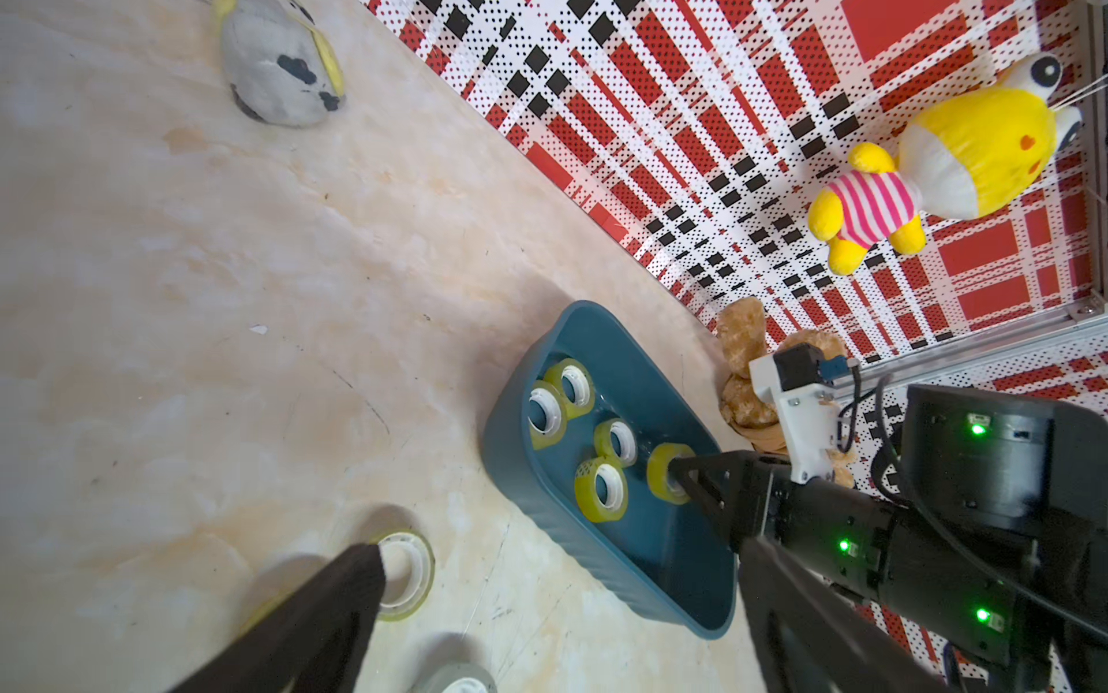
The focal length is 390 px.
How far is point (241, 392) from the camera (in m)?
0.19
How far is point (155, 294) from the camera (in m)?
0.18
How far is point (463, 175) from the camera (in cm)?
37.3
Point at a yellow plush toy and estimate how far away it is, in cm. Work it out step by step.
Pixel: (979, 145)
Edges: (918, 115), (972, 218)
Apparent span = √((972 - 918)² + (218 - 115)²) = 116 px
Real span ≈ 10.9 cm
Depth = focal length × real span / apparent span = 390 × 10.9 / 116 = 36.6 cm
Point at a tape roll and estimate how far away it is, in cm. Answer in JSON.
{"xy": [602, 511], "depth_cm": 31.3}
